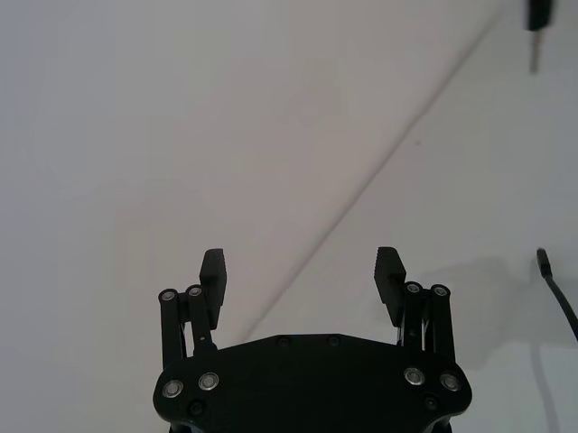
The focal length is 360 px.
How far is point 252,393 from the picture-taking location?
96mm

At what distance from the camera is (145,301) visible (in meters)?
0.407

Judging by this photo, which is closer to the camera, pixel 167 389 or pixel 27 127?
pixel 167 389

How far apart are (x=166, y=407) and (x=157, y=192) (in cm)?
34.4

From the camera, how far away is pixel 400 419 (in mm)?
89

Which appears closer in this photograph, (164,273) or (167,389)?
(167,389)

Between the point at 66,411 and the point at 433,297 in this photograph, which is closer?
the point at 433,297

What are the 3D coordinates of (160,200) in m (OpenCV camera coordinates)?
(-0.148, -0.020, 0.411)

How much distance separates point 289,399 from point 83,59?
39.6 centimetres

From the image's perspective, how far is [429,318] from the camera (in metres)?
0.137

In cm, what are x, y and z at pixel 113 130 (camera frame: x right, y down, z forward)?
(-18.8, -9.4, 37.9)

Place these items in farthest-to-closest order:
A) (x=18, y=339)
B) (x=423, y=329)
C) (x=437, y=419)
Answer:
(x=18, y=339), (x=423, y=329), (x=437, y=419)

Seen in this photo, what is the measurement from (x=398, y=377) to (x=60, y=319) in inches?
14.74

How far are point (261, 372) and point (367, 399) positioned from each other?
0.030 meters

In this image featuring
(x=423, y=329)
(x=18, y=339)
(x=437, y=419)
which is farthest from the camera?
(x=18, y=339)

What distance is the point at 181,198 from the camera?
42.0cm

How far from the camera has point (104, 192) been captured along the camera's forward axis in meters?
0.384

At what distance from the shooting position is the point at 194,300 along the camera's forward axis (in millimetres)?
147

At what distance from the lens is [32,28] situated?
13.48 inches

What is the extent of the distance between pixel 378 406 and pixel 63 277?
371 millimetres

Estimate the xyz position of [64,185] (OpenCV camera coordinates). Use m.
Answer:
(-0.231, -0.034, 0.364)

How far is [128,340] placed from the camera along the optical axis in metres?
0.398
